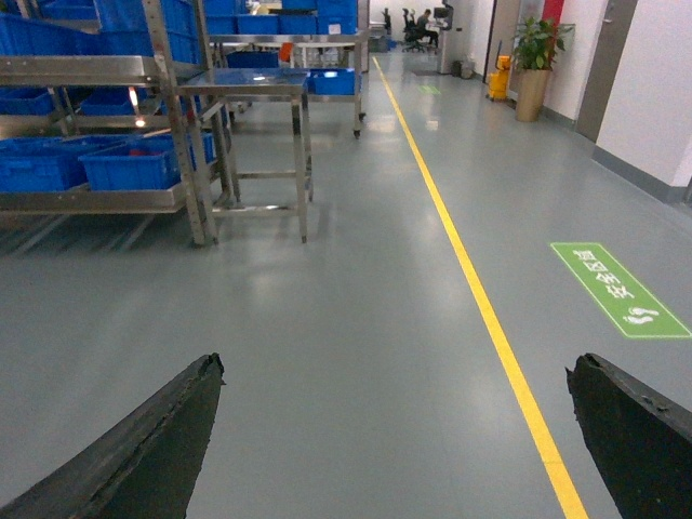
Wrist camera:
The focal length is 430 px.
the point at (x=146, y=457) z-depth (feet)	0.2
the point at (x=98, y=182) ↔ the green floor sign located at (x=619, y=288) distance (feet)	7.8
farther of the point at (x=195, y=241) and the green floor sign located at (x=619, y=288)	point at (x=195, y=241)
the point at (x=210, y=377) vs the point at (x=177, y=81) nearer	point at (x=210, y=377)
